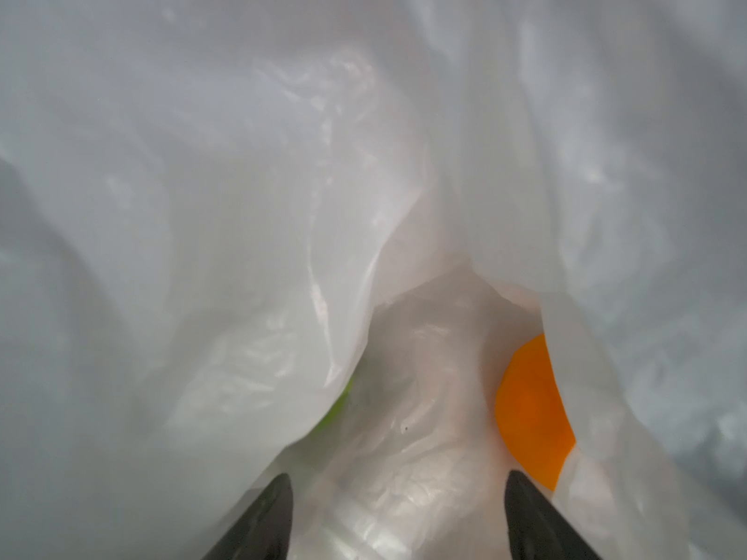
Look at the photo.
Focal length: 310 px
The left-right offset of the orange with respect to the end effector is 67 mm right.
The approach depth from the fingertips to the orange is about 52 mm.
